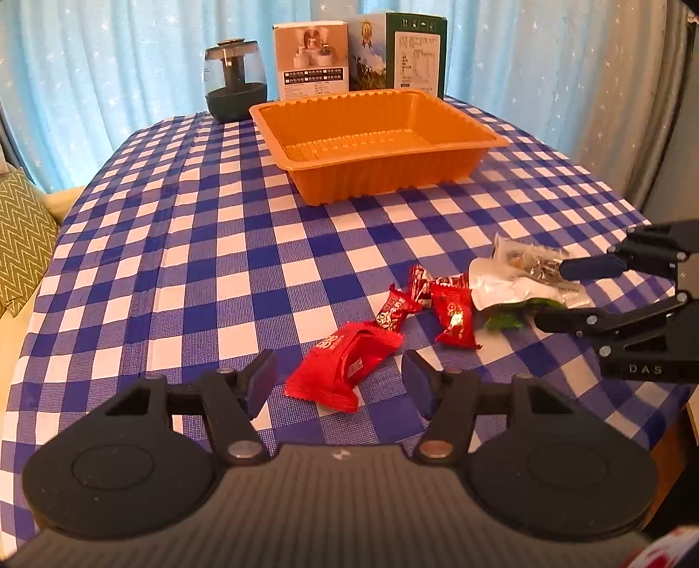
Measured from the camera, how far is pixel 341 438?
17.0cm

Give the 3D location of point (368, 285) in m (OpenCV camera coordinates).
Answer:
(0.022, 0.007, 0.256)

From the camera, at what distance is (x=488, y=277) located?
228 mm

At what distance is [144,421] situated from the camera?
6.1cm

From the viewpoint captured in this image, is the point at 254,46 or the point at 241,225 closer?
the point at 241,225

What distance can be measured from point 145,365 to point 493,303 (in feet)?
0.832

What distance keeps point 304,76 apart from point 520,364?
57.7 cm

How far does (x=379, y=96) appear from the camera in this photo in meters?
0.443

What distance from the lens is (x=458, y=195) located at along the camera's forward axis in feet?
1.164

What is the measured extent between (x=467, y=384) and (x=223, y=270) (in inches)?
9.11

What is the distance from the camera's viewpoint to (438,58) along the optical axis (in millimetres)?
481

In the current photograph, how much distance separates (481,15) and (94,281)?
1057mm

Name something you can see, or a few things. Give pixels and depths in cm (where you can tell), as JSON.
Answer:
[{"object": "orange tray", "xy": [376, 144]}, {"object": "white pouch", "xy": [516, 280], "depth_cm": 22.4}, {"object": "big red snack packet", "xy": [343, 365], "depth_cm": 17.4}, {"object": "blue checked tablecloth", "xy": [184, 262], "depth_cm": 27.6}]

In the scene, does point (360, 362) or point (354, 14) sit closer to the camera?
point (360, 362)

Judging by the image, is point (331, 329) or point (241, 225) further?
point (241, 225)

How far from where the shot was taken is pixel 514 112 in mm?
832

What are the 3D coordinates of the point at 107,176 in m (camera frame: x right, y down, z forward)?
(-0.395, -0.169, 0.431)

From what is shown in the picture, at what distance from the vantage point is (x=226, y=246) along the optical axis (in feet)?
0.958
